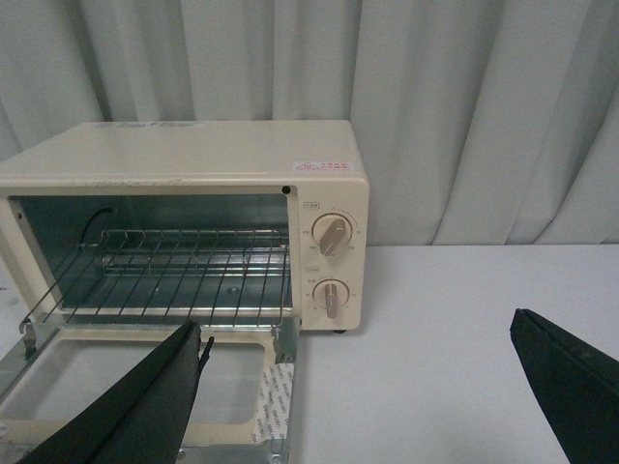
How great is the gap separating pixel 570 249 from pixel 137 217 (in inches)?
25.94

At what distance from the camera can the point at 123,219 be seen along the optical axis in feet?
1.711

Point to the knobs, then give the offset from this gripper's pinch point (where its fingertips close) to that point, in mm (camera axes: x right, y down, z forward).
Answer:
(331, 299), offset (13, 40, 283)

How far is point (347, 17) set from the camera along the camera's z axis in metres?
0.440

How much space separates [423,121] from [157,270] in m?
0.395

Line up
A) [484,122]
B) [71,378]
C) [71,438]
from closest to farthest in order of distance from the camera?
[71,438] < [71,378] < [484,122]

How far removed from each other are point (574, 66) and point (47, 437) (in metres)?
0.677

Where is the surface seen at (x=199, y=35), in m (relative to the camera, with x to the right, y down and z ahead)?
(-0.128, -0.233, 0.443)

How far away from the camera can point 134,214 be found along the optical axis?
0.528 m

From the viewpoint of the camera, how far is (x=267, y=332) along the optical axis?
407 mm

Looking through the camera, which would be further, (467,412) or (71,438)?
(467,412)

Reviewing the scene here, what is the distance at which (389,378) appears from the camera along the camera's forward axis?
40.1 cm

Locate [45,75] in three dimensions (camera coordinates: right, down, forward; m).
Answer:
(-0.327, -0.199, 0.472)

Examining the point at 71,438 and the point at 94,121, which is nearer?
the point at 71,438

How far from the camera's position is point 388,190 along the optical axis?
22.04 inches

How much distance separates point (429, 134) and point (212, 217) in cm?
31.6

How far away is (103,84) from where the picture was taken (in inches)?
19.86

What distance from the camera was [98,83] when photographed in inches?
19.82
